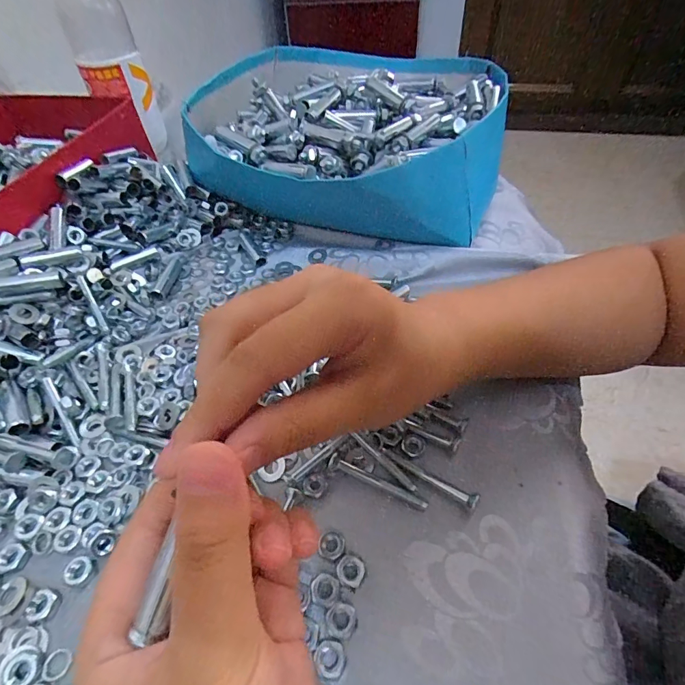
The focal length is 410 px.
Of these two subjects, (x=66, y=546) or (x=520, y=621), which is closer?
(x=520, y=621)

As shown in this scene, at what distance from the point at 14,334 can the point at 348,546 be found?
250 mm

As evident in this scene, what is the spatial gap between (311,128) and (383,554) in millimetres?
300

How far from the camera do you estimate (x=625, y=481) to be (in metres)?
0.970

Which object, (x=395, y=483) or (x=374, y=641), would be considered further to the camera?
(x=395, y=483)

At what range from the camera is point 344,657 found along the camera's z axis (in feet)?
0.572

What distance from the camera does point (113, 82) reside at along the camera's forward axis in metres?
0.435

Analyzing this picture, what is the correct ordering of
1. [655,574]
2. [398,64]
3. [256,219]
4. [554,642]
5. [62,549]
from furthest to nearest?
[398,64]
[256,219]
[655,574]
[62,549]
[554,642]

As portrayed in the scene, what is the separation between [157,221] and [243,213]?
0.077m

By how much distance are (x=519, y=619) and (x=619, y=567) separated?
18.8 cm

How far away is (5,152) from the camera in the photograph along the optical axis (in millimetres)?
360

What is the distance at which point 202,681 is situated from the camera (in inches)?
3.73

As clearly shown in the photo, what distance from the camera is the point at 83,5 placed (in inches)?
15.73

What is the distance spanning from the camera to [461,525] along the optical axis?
0.690ft

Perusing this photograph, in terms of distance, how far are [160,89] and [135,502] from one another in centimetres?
58.6

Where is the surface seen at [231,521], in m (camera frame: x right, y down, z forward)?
(-0.028, 0.046, 0.104)

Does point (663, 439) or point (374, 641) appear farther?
point (663, 439)

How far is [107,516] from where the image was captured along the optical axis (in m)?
0.214

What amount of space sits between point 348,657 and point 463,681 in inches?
1.92

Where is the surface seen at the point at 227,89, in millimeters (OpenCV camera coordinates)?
(-120, -263, 423)

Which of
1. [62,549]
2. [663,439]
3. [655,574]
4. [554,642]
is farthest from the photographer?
[663,439]

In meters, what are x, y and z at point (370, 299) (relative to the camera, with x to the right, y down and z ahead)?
(0.009, -0.015, 0.139)

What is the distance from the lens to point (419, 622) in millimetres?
184
